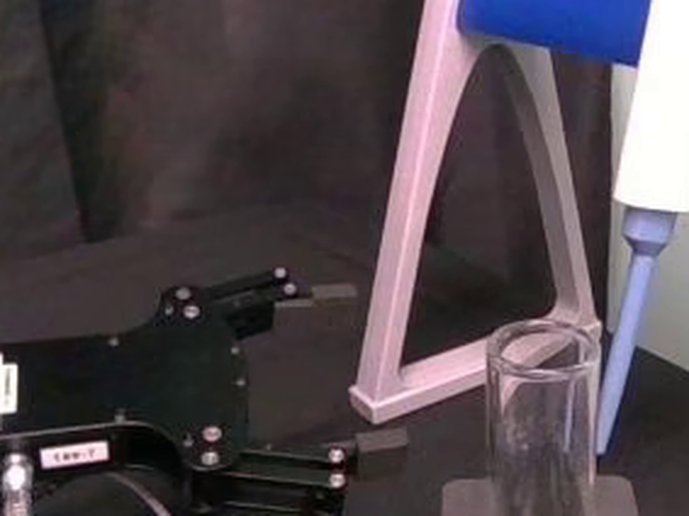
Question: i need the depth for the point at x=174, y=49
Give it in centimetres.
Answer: It's about 75.7 cm away.

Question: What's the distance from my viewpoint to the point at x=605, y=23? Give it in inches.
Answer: 15.0 in, roughly.

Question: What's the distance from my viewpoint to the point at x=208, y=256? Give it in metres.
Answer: That's 0.738 m.

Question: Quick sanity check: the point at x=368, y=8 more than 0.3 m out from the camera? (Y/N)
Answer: Y

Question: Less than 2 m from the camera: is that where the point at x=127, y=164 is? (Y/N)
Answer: Y

